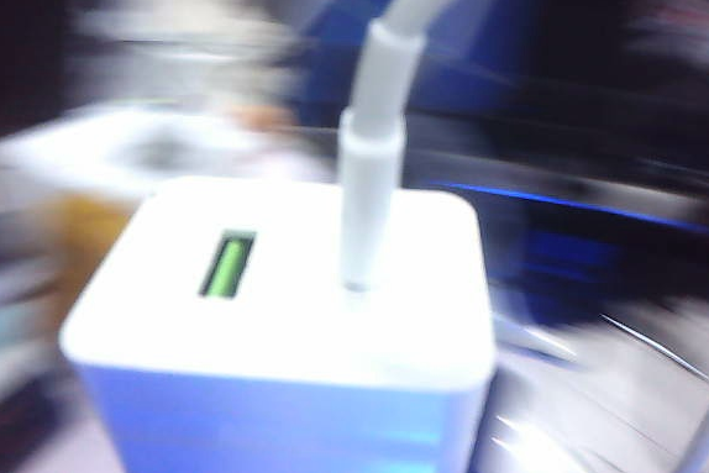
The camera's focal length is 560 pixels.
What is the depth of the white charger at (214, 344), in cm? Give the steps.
True span ≈ 4.4 cm
Opposite edges: (61, 344), (493, 344)
Apparent span = 493 - 61 = 432 px
Depth = focal length · true span / apparent span = 560 · 4.4 / 432 = 5.7 cm
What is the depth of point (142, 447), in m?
0.064
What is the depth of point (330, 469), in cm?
6.4
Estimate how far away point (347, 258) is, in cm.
6.1
